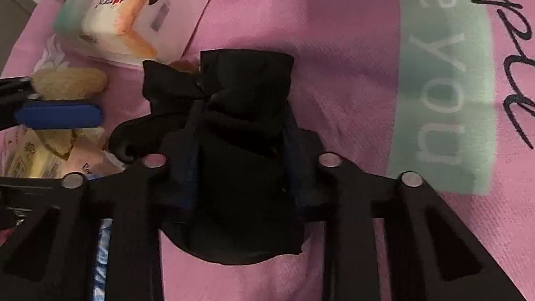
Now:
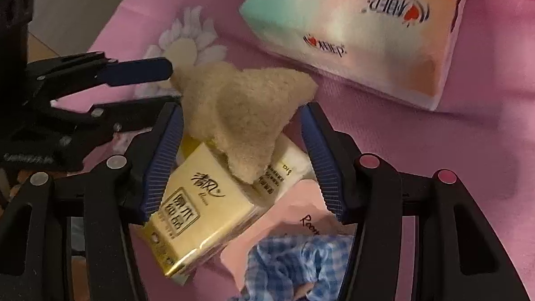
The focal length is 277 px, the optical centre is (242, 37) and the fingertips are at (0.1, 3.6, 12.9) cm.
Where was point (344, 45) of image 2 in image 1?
[91, 34]
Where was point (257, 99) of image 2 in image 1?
[49, 92]
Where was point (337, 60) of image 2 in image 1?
[104, 48]
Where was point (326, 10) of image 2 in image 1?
[83, 12]
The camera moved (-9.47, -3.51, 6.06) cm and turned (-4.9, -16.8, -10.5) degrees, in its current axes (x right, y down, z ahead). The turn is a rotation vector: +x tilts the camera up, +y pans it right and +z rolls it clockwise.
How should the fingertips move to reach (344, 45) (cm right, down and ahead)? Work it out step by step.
Match in image 1: (91, 34)
Lens distortion: too large to triangulate
Estimated depth ≈ 12.6 cm
Right of the camera ≈ 4.9 cm
Down from the camera ≈ 0.4 cm
From the fingertips = (right, down, depth) − fingertips = (4.9, 0.4, 12.6) − (0.1, 3.6, 12.9) = (4.8, -3.2, -0.3) cm
Between the fingers? no
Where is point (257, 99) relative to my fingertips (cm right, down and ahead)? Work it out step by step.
Match in image 1: (49, 92)
Lens distortion: too large to triangulate
Estimated depth ≈ 14.3 cm
Right of the camera = (x − centre x) × depth ÷ focal length = (257 − 242) × 14.3 ÷ 277 = 0.8 cm
Down from the camera = (y − centre y) × depth ÷ focal length = (99 − 37) × 14.3 ÷ 277 = 3.2 cm
From the fingertips = (right, down, depth) − fingertips = (0.8, 3.2, 14.3) − (0.1, 3.6, 12.9) = (0.7, -0.4, 1.4) cm
Between the fingers? maybe
